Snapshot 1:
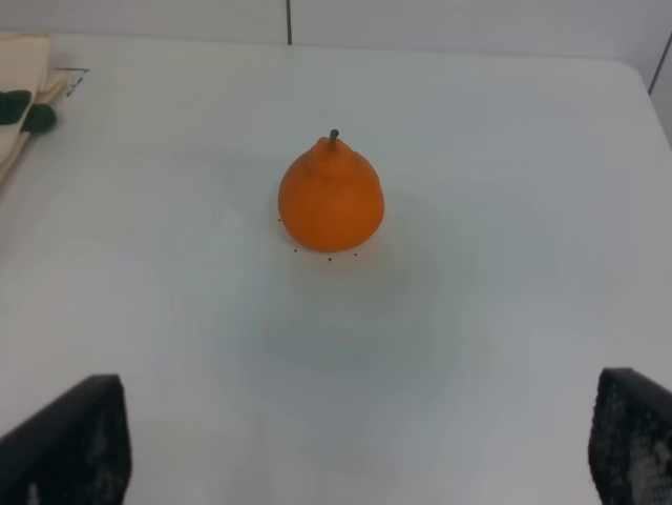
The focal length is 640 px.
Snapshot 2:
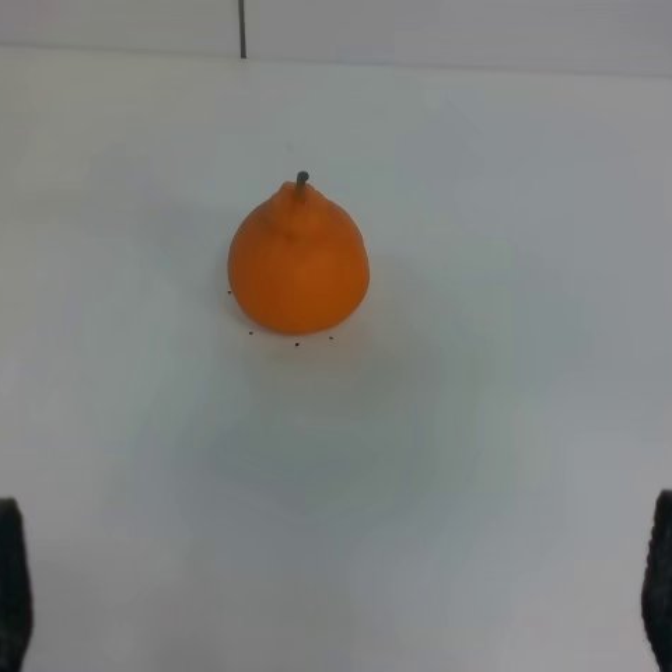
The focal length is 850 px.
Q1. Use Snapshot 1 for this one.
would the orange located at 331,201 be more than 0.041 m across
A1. yes

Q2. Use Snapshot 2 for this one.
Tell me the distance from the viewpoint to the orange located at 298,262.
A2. 0.442 m

